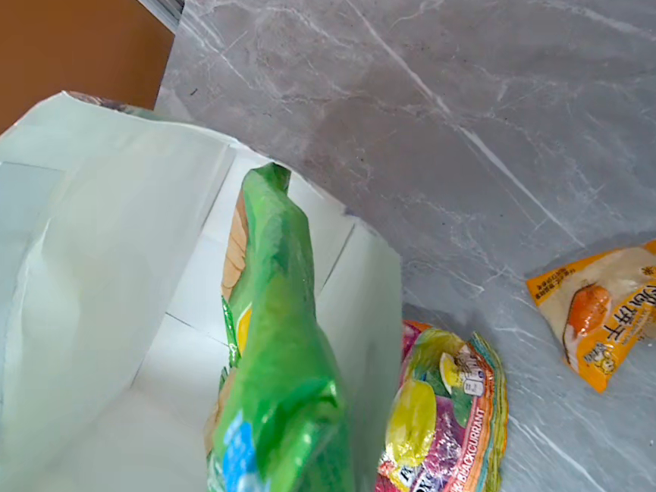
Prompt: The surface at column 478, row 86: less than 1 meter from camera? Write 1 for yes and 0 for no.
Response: 1

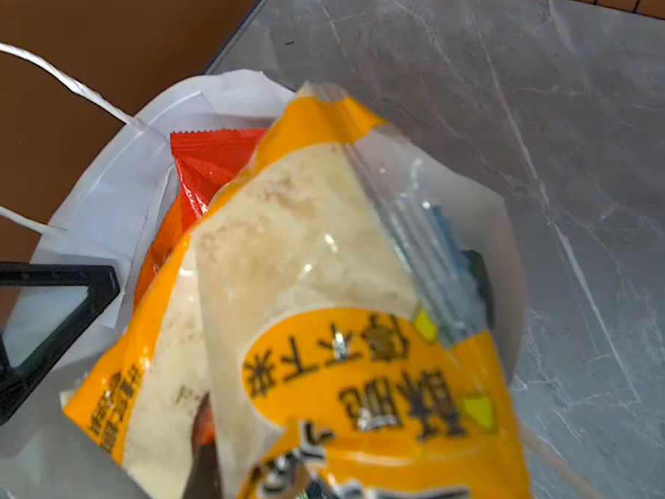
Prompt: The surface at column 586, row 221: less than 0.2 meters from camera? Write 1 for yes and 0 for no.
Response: 0

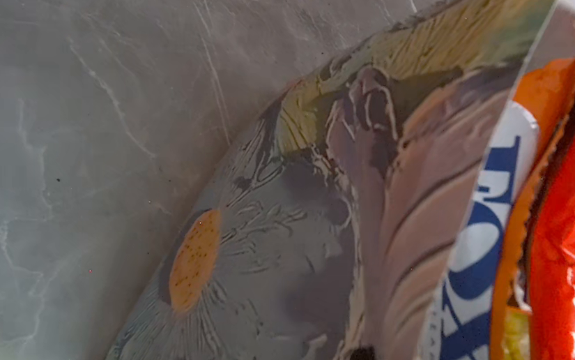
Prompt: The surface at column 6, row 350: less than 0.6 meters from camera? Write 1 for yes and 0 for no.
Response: 1

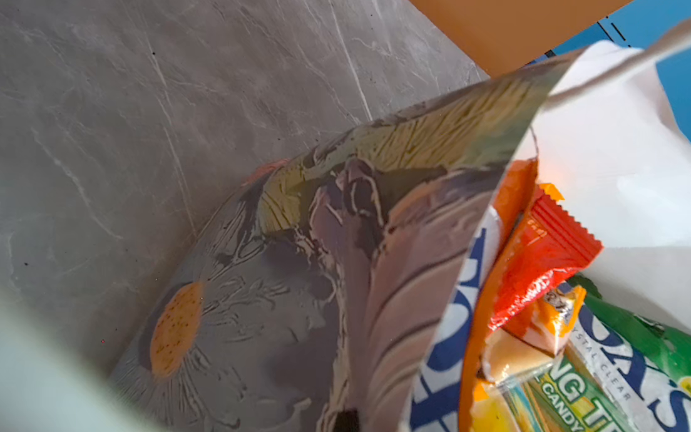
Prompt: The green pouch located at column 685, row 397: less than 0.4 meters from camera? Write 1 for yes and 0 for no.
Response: 1

